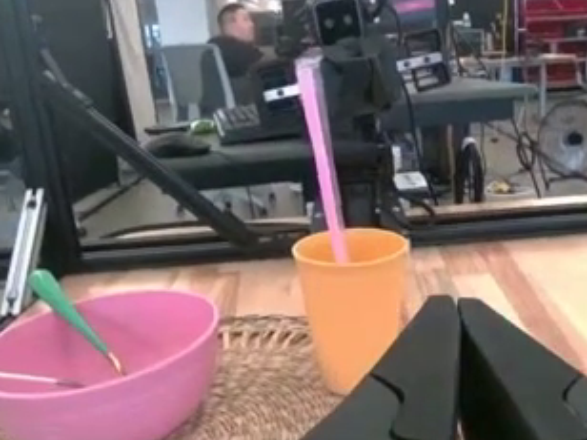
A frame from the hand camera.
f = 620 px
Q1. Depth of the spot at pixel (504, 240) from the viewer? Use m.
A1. The spot at pixel (504, 240) sits about 0.740 meters away.

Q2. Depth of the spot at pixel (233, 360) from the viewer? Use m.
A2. The spot at pixel (233, 360) sits about 0.519 meters away.

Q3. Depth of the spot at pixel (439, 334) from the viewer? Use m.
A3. The spot at pixel (439, 334) sits about 0.087 meters away.

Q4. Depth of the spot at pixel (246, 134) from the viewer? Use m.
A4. The spot at pixel (246, 134) sits about 1.244 meters away.

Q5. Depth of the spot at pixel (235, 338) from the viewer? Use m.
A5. The spot at pixel (235, 338) sits about 0.566 meters away.

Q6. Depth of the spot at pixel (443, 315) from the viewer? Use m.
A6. The spot at pixel (443, 315) sits about 0.094 meters away.

